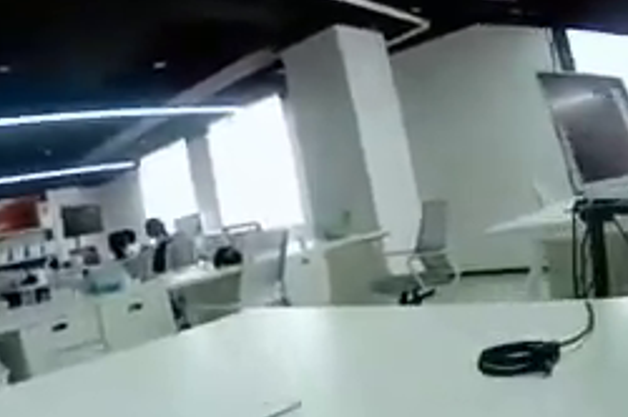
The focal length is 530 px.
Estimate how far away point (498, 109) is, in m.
4.585
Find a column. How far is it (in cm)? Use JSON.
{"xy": [357, 177], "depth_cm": 438.2}
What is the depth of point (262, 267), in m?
2.860
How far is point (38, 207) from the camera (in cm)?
542.0
